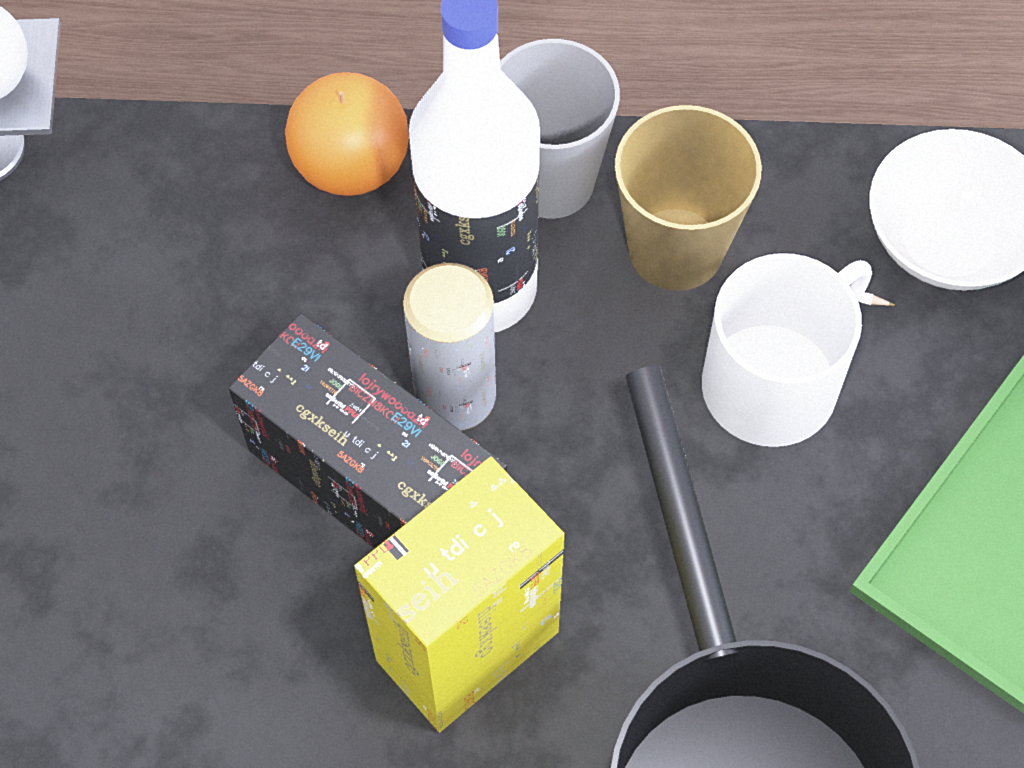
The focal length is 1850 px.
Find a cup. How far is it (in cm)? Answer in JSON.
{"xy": [566, 116], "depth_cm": 126.1}
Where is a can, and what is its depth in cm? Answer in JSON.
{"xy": [452, 342], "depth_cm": 108.3}
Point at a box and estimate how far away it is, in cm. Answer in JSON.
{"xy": [348, 433], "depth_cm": 109.5}
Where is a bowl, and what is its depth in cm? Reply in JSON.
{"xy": [952, 209], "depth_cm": 126.6}
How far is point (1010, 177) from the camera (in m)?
1.251
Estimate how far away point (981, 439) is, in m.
1.192
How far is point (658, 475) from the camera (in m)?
1.067
